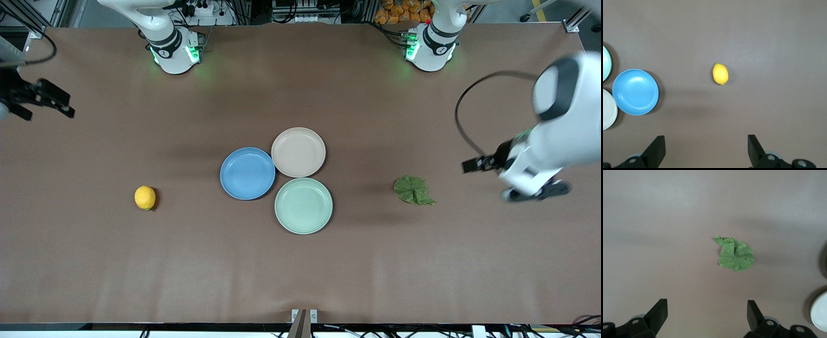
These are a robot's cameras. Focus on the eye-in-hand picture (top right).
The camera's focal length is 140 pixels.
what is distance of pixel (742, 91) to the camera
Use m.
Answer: That's 0.598 m.
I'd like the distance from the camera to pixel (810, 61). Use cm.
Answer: It's about 57.4 cm away.
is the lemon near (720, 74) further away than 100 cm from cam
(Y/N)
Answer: N
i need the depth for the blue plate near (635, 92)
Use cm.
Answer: Estimated at 61.2 cm.
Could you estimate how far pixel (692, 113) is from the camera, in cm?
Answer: It's 61.7 cm away.
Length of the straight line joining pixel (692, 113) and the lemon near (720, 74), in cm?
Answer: Straight line: 22.2 cm.
